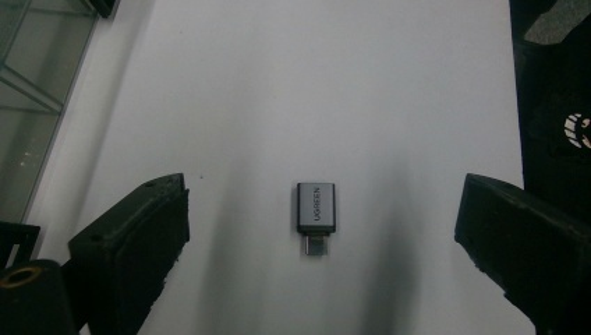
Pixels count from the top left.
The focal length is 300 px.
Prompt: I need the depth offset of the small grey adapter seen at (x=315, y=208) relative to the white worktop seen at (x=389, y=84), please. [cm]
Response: -2.3 cm

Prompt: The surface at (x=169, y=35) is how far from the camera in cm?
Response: 13.8 cm

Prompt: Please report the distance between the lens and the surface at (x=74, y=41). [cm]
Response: 12.9 cm

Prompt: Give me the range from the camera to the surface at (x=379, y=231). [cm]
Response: 11.9 cm

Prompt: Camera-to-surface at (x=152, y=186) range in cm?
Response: 8.2 cm

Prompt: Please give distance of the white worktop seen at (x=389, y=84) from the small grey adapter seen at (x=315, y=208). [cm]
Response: 6.7 cm

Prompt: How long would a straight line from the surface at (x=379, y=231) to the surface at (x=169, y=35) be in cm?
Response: 12.6 cm

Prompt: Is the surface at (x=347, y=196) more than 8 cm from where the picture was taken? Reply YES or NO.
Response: YES

